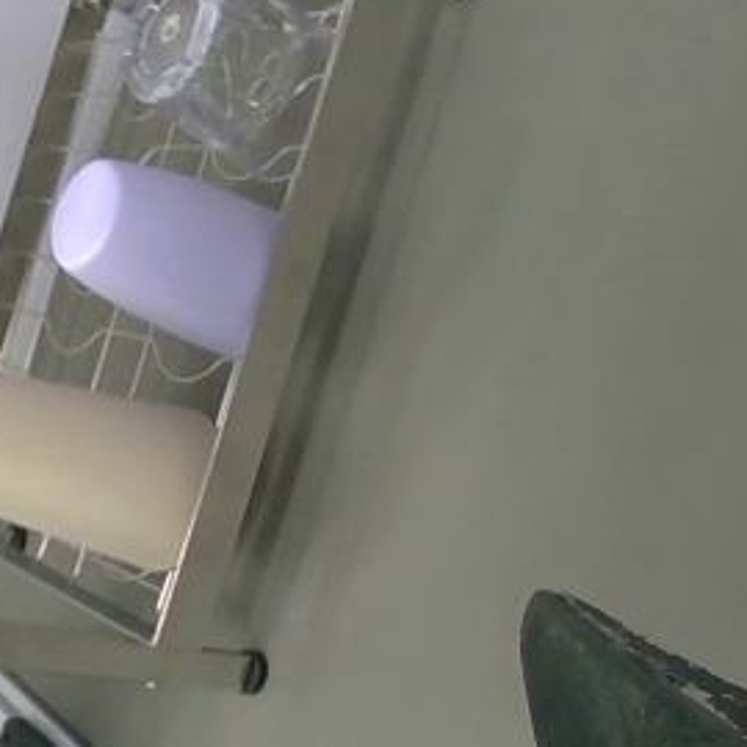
Question: In a list sorted by decreasing x-coordinate, would an object exactly at the image centre come before or after the lavender tumbler?
Answer: before

Question: From the point of view of a person staring straight into this camera, is the beige cup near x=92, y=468 toward their right or left?
Answer: right

